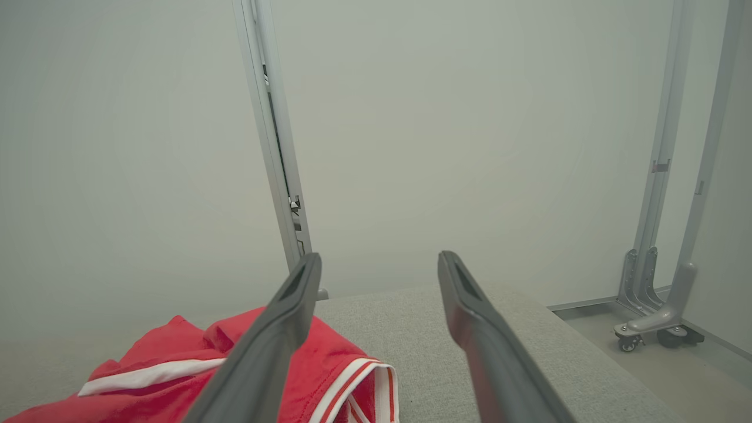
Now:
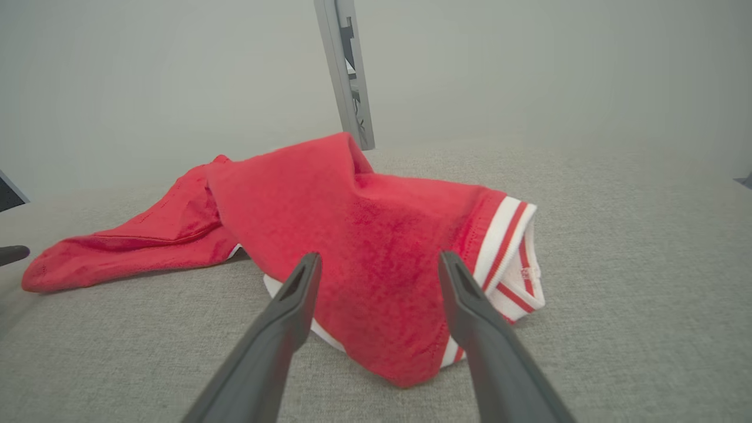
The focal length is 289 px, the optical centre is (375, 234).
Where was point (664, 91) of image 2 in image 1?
[533, 241]
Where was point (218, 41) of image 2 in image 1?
[186, 206]
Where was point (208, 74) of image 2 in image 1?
[172, 230]
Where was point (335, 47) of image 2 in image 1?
[285, 213]
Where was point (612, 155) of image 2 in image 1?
hidden
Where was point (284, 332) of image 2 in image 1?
on the gripper
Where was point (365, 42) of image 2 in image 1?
[309, 210]
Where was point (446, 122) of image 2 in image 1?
[376, 266]
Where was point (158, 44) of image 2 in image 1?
[131, 206]
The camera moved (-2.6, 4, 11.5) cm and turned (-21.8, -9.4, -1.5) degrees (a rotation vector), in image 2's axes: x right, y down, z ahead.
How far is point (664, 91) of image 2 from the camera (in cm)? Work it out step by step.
In image 1: (533, 241)
Lens distortion: too large to triangulate
Depth by eye ≈ 57.5 cm
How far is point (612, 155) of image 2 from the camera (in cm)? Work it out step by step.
In image 1: hidden, so can't triangulate
Depth by eye ≈ 28.8 cm
